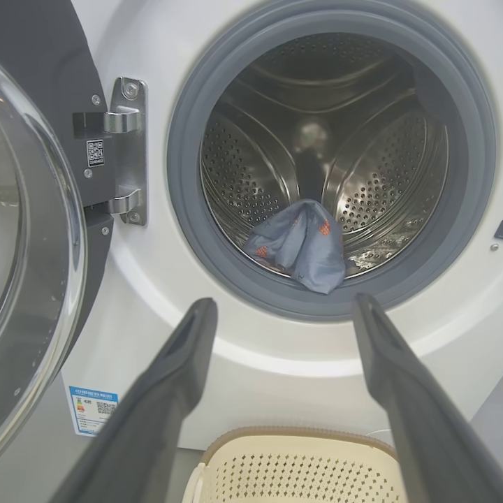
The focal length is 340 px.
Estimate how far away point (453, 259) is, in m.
0.38
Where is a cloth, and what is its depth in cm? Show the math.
Location: (301, 244)
Opposite edges: (267, 219), (346, 264)
Span in pixels = sqrt((346 - 267)**2 + (264 - 219)**2) = 91 px
Real span ~ 13.2 cm
Depth = focal length * real span / span in pixels = 340 * 13.2 / 91 = 49.3 cm
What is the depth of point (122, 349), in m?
0.41
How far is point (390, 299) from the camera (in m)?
0.40
